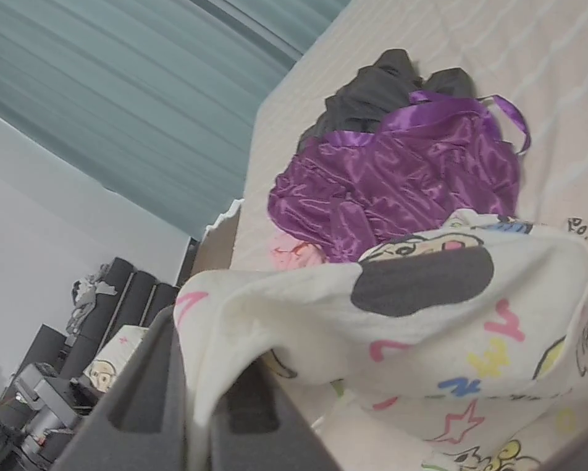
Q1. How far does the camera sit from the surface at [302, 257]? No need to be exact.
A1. 57 cm

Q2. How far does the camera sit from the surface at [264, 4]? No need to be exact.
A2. 124 cm

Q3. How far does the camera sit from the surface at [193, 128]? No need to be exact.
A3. 177 cm

